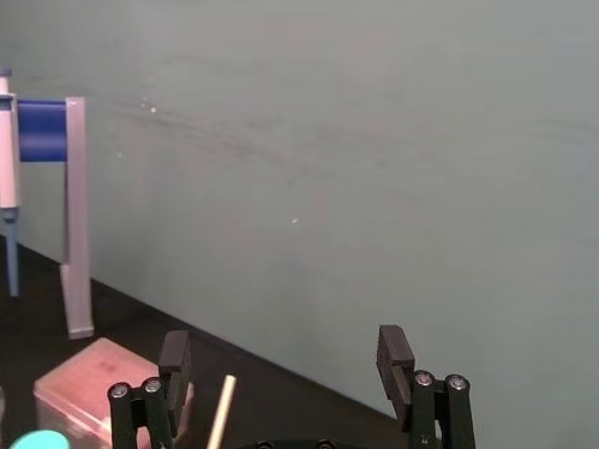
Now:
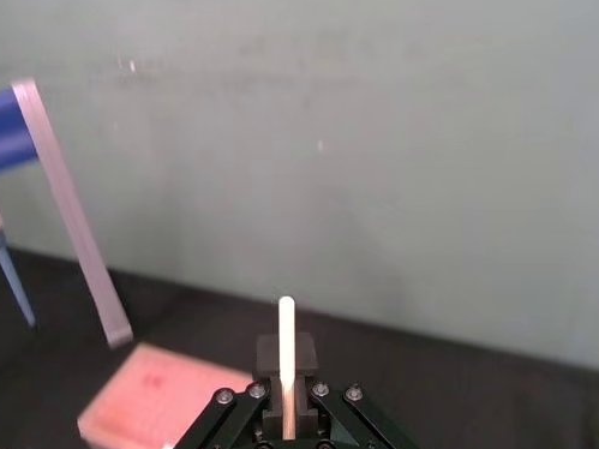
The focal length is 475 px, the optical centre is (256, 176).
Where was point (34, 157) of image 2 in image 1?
[62, 159]
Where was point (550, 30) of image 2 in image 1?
[497, 176]
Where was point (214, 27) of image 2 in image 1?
[233, 98]
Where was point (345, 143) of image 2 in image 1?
[315, 224]
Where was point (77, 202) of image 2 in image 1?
[85, 205]
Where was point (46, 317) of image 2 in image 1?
[16, 300]
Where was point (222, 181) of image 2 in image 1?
[200, 230]
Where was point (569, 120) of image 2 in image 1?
[500, 253]
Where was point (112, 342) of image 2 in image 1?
[72, 334]
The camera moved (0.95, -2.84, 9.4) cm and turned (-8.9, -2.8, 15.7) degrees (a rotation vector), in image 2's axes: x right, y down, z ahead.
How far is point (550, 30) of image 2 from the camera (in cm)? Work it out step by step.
Same point in image 1: (497, 176)
Lens distortion: small
With the camera's turn undone = (497, 176) rotated by (8.9, 2.8, -15.7) degrees = (513, 29)
Disparity in x = 513 - 550 = -37 px
Pixels from centre = 513 - 256 = 257 px
Depth = (focal length · move right - pixels from centre · move ahead) / disparity = (475 · 0.95 - 257 · 9.4) / (-37) = (451.25 - 2415.8) / (-37) = -1964.55 / (-37) = 53.1 cm
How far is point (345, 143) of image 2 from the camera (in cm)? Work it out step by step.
Same point in image 1: (315, 224)
Lens distortion: small
With the camera's turn undone = (315, 224) rotated by (8.9, 2.8, -15.7) degrees = (339, 130)
Disparity in y = 130 - 143 = -13 px
Pixels from centre = 130 - 176 = -46 px
Depth = (focal length · move down - pixels from centre · move ahead) / disparity = (475 · (-2.84) - (-46) · 9.4) / (-13) = (-1349 - (-432.4)) / (-13) = -916.6 / (-13) = 70.5 cm
